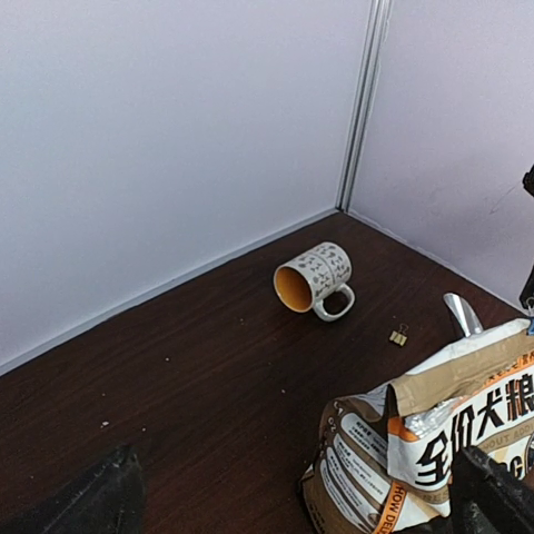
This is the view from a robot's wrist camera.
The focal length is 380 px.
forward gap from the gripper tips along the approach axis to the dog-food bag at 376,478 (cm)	11.6
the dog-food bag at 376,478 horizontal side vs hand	right
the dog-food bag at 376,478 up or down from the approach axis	down
